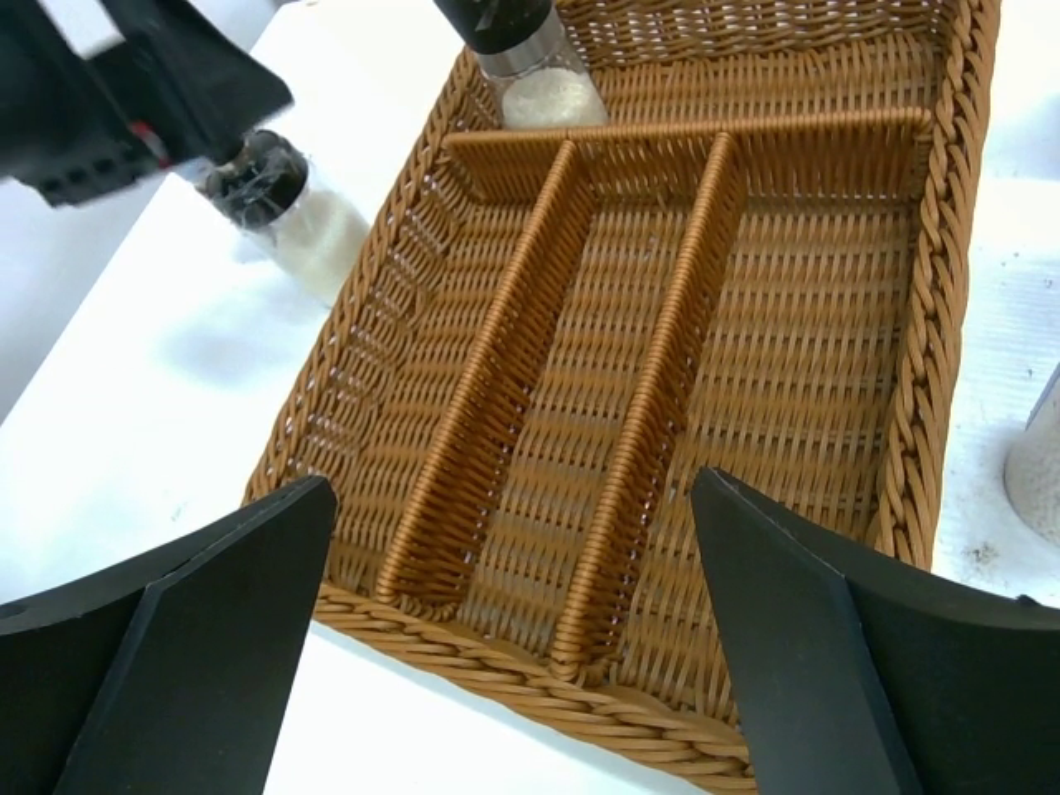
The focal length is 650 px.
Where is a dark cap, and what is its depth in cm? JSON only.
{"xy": [255, 189], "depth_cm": 36.6}
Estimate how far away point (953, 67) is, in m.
0.271
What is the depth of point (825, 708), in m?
0.082
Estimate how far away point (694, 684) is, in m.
0.255
